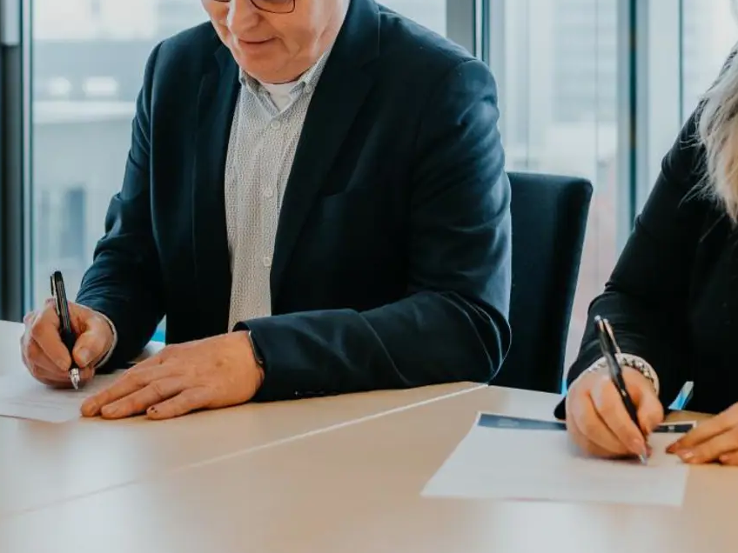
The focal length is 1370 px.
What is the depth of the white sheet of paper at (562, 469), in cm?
129.9
